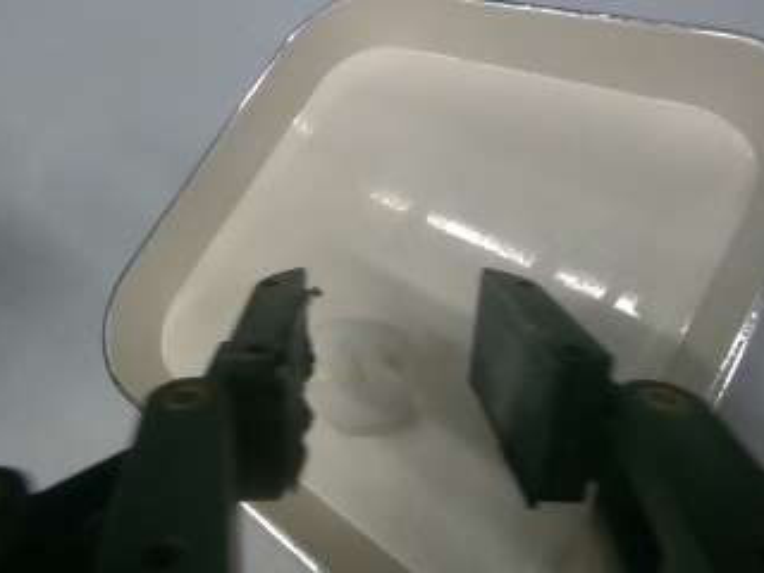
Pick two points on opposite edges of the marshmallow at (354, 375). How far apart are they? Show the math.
True span ≈ 3.2 cm
Opposite edges: (341, 321), (370, 435)
Span in pixels = √((370 - 341)² + (435 - 321)²) = 118 px
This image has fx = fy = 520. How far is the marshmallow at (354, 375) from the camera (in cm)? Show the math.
Depth = focal length × true span / span in pixels = 520 × 3.2 / 118 = 14.1 cm
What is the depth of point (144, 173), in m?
0.210
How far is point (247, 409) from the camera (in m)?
0.075
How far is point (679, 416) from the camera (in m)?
0.065
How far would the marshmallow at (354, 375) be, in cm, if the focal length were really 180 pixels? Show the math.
Depth = focal length × true span / span in pixels = 180 × 3.2 / 118 = 4.9 cm
